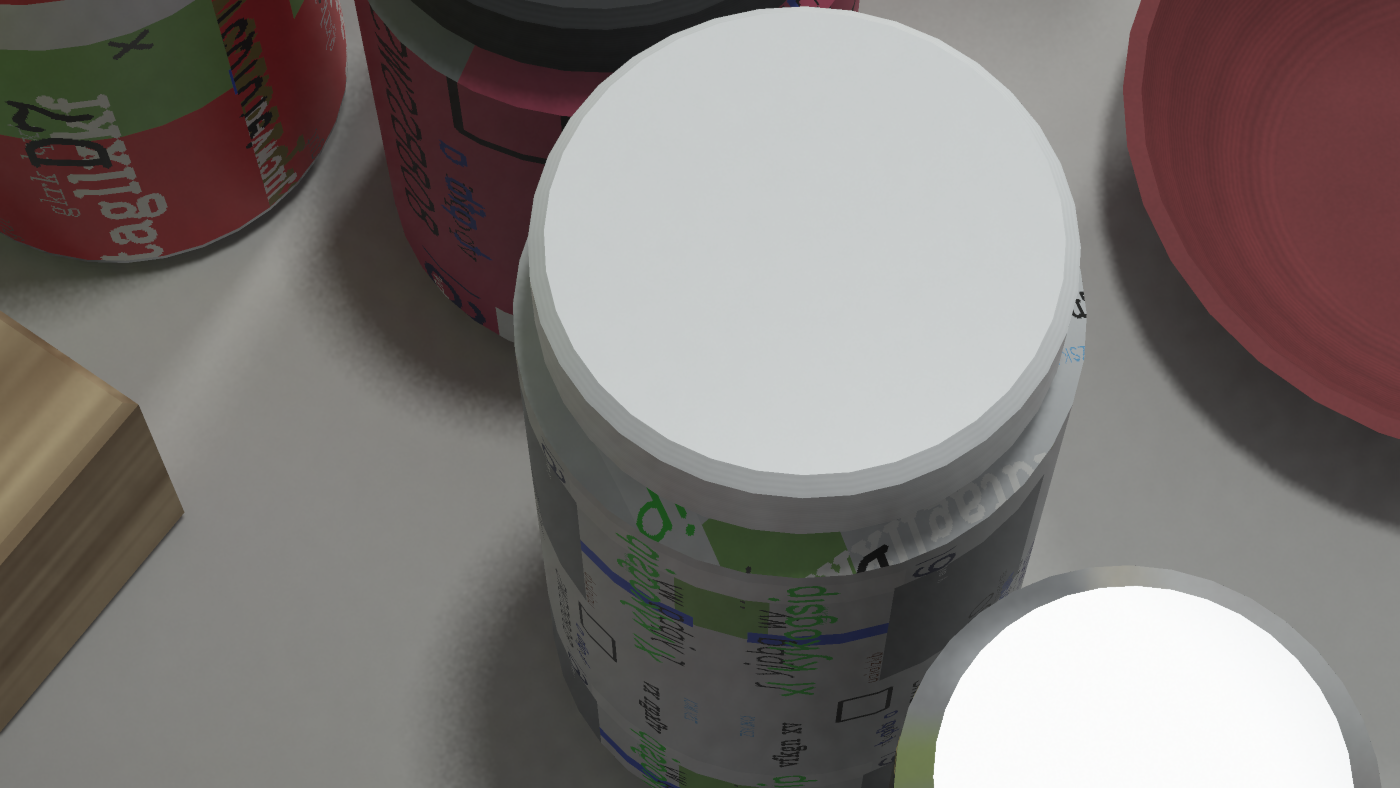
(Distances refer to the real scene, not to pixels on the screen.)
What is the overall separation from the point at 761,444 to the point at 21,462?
0.14m

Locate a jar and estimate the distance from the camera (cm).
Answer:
(789,386), 33.6 cm

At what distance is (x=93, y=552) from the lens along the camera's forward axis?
44.7 cm

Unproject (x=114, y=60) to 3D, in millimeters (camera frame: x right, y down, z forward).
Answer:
(-86, -49, 430)

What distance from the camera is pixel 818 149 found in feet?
1.15

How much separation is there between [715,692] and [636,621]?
0.02 metres

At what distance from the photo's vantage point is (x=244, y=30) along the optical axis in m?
0.44

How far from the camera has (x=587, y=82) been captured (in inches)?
15.79

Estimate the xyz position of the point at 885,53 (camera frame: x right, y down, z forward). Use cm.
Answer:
(2.2, -4.1, 35.5)

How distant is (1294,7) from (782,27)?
0.17 m

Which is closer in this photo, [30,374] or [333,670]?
[30,374]

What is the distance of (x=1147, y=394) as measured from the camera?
480 mm

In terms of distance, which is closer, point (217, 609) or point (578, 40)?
point (578, 40)

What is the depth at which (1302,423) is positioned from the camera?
0.48 m

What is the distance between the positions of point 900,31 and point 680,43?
2.7cm

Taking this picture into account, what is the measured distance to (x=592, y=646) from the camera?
1.339ft

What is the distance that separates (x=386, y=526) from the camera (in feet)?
1.54

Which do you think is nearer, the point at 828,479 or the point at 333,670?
the point at 828,479
